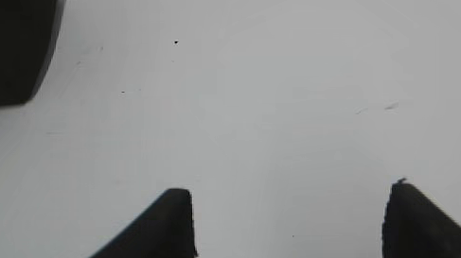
Query: Tell me how much farther the gripper must advance to line up with the bag @ (x=19, y=11).
a) 31.5 cm
b) 14.4 cm
Result: a)
Query: The bag @ (x=19, y=11) — left of the gripper or not?
a) Yes
b) No
Result: a)
